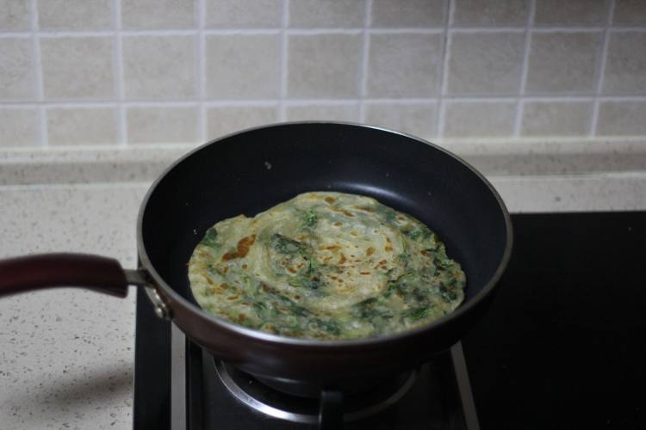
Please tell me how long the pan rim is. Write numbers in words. twenty-seven centimetres
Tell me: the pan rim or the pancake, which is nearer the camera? the pan rim
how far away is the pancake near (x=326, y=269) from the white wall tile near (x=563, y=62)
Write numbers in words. forty centimetres
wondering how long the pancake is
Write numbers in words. twenty-four centimetres
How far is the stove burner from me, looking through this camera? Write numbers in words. one hundred six centimetres
